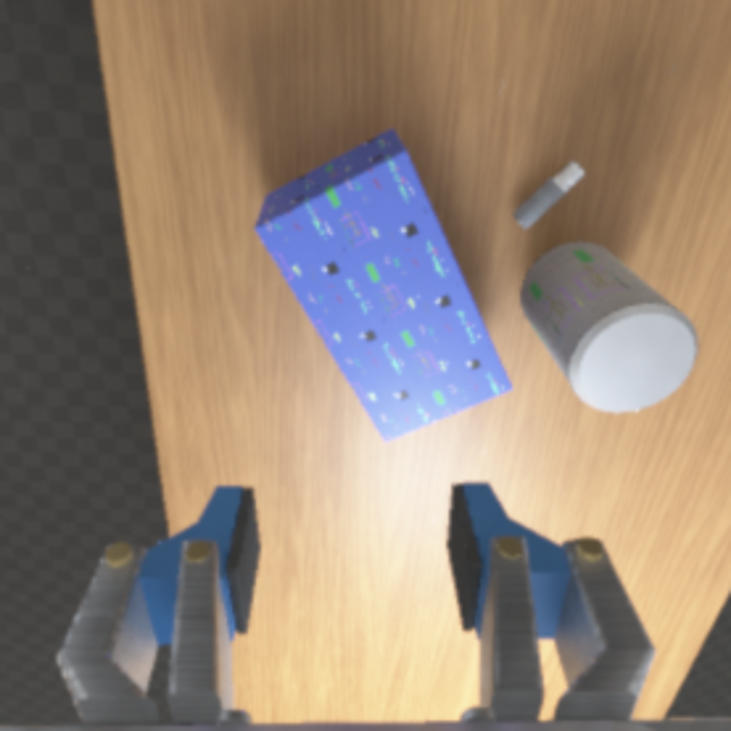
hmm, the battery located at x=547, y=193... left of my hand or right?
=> right
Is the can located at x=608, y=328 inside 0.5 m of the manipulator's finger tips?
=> Yes
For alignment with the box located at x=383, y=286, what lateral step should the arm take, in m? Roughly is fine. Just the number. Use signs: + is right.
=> 0.02
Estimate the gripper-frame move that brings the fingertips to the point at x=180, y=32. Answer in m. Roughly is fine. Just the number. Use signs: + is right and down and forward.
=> (-0.10, -0.09, 0.29)
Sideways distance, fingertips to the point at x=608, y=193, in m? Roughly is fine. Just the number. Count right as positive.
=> 0.18
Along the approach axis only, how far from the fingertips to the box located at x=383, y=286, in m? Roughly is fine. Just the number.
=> 0.23
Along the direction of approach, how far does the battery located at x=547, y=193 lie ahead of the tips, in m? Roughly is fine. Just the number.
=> 0.29
